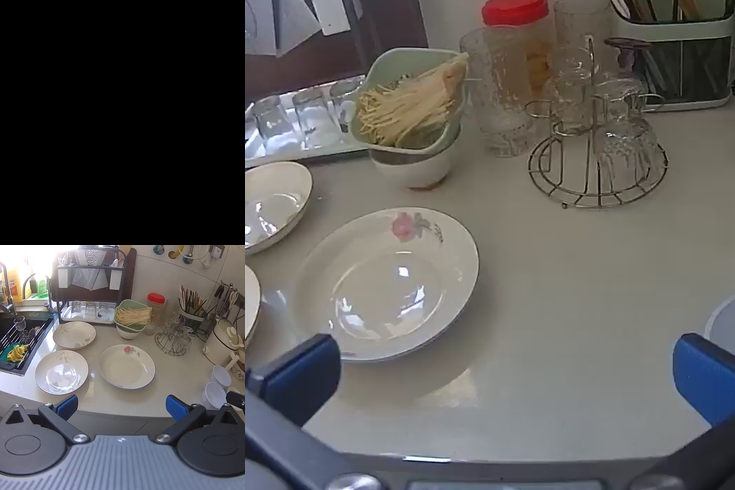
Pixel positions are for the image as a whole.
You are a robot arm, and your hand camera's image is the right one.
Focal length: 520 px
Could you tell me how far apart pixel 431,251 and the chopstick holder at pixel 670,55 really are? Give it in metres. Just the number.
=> 0.405
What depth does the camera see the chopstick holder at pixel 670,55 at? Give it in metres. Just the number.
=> 0.626
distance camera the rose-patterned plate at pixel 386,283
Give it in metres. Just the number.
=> 0.535
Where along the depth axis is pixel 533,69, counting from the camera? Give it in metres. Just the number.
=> 0.615
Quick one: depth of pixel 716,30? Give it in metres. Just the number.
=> 0.585
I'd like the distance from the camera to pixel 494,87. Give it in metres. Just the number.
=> 0.601
